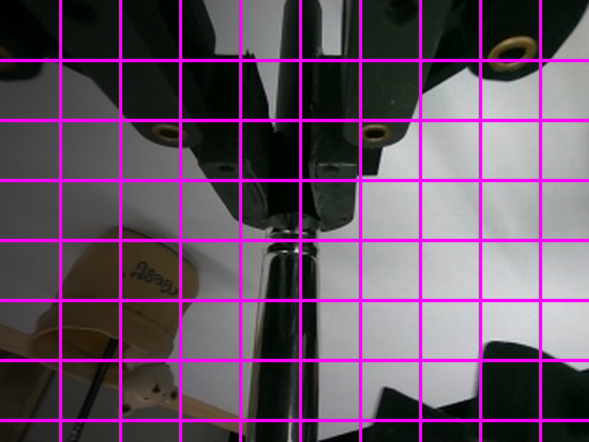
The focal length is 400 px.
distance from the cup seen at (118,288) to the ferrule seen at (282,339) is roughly 0.21 m
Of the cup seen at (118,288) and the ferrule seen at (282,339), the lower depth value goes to the ferrule.
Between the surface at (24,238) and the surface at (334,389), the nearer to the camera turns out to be the surface at (24,238).
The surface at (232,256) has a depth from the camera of 0.30 m.
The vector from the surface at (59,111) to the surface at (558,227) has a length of 0.32 m.
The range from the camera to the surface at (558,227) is 0.26 m.
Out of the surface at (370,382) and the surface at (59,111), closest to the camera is the surface at (59,111).
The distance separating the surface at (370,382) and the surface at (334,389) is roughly 0.04 m.
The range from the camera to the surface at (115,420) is 1.37 m.
